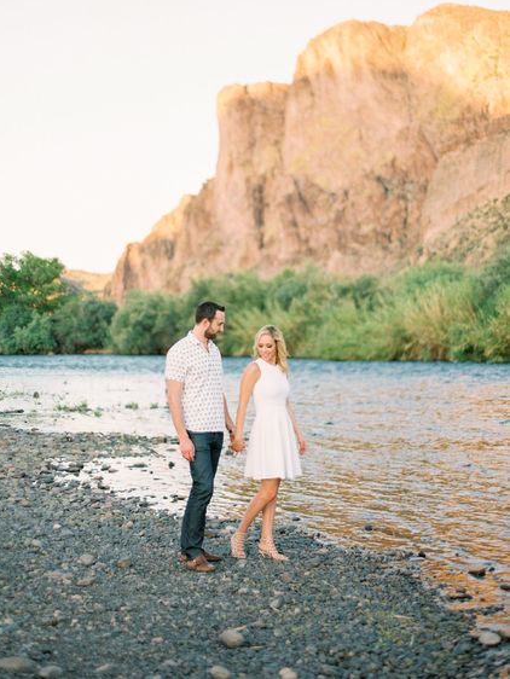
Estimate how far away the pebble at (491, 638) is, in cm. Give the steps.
Opposite edges: (477, 638), (501, 638)
Real size ≈ 14.9 cm
Size in the image = 501 − 477 = 24 px
Focal length ≈ 840 px
Distance = focal length × real size / size in the image = 840 × 14.9 / 24 = 521.5 cm
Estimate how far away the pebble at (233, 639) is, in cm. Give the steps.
Opposite edges: (218, 638), (244, 638)
Real size ≈ 16.0 cm
Size in the image = 244 − 218 = 26 px
Distance = focal length × real size / size in the image = 840 × 16.0 / 26 = 516.9 cm
